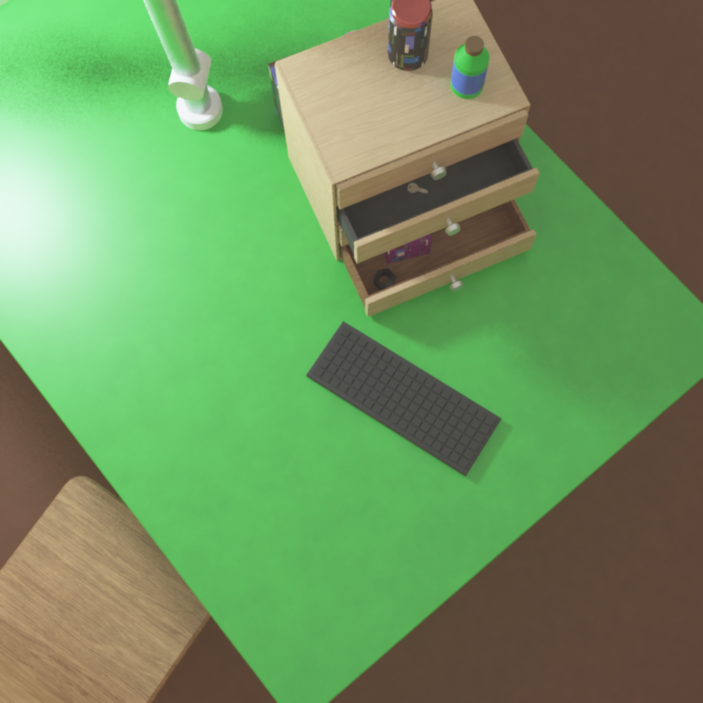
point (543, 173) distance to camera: 2.09 m
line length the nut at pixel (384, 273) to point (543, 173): 0.40 m
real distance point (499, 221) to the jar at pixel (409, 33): 0.51 m
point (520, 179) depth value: 1.81 m
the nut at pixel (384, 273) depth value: 2.01 m
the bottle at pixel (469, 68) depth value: 1.67 m
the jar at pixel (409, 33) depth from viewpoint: 1.66 m
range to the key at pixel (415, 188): 1.89 m
